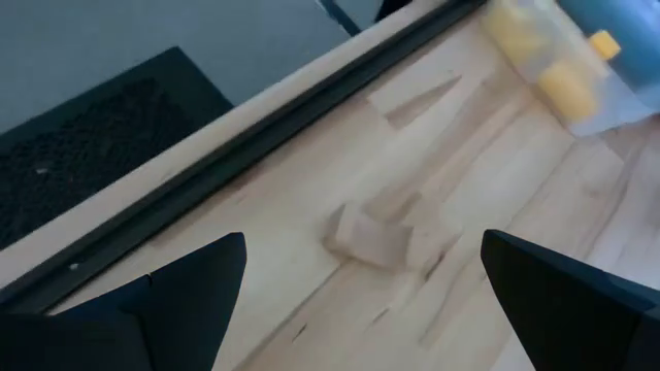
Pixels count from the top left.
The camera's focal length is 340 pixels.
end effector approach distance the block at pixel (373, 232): 13.2 cm
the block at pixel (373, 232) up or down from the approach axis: down
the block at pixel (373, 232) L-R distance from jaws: right: 2.0 cm
